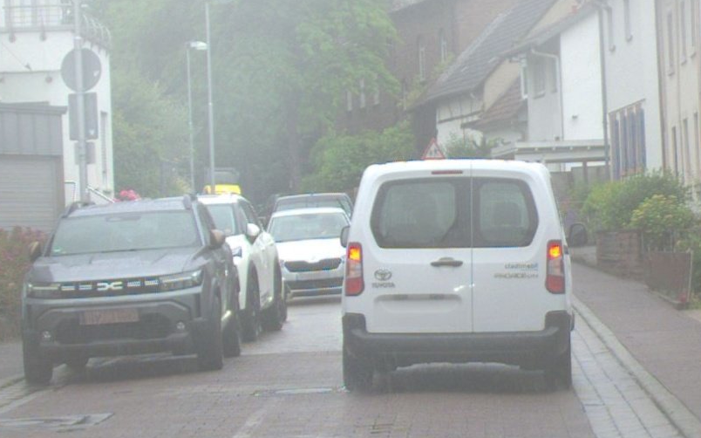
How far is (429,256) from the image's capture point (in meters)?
22.3

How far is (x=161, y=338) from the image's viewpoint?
27074 millimetres

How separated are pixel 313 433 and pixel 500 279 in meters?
3.08

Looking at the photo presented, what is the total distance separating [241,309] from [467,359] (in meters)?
4.57

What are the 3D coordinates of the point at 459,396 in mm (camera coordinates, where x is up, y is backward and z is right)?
(-1320, -22377, 819)

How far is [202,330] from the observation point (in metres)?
26.9

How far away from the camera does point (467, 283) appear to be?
22271mm

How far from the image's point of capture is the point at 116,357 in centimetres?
2701

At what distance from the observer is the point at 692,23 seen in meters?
65.7

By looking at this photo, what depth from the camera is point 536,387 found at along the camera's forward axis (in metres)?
22.4

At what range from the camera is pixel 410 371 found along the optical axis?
899 inches

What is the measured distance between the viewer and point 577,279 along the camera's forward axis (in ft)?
73.1

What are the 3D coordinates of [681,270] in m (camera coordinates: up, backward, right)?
(-0.72, -41.98, 4.66)

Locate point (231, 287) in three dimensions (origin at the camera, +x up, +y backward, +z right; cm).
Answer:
(-62, -2728, -108)
